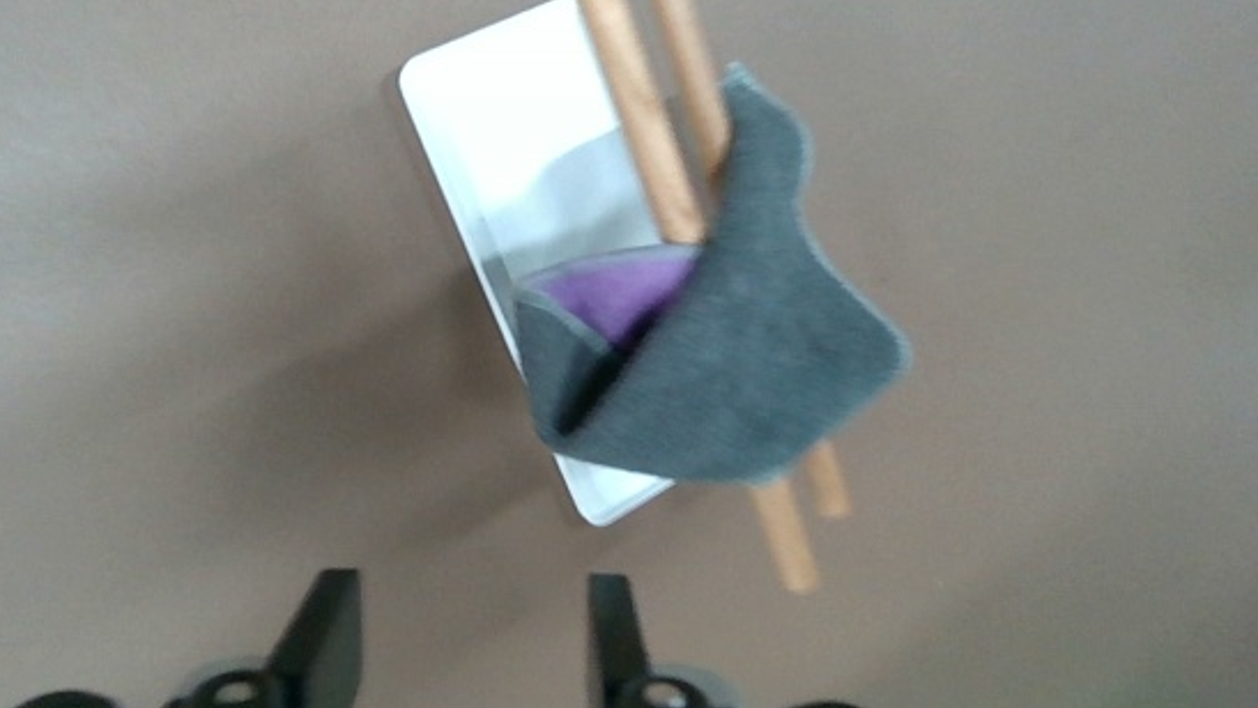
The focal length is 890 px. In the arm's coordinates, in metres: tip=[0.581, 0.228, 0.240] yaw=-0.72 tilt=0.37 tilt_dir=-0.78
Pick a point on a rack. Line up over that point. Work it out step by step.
Rack: pixel (502, 125)
Where the gripper would land: (304, 401)
Offset right in the picture: about 0.093 m
Offset up in the picture: about 0.121 m
Picture right, in the arm's axes = (cos(yaw), sin(yaw)) = (cos(-0.72), sin(-0.72)) = (0.752, -0.659)
Picture up, in the arm's axes = (-sin(yaw), cos(yaw)) = (0.659, 0.752)
Move = offset right * picture right + offset up * picture up = 0.093 * (0.752, -0.659) + 0.121 * (0.659, 0.752) = (0.150, 0.030) m
Target = tip + move = (0.581, 0.228) + (0.150, 0.030) = (0.731, 0.258) m
Distance to move = sqrt(0.150^2 + 0.030^2) = 0.153 m
Already lined up (within 0.02 m)? 0.153 >= 0.02, so no
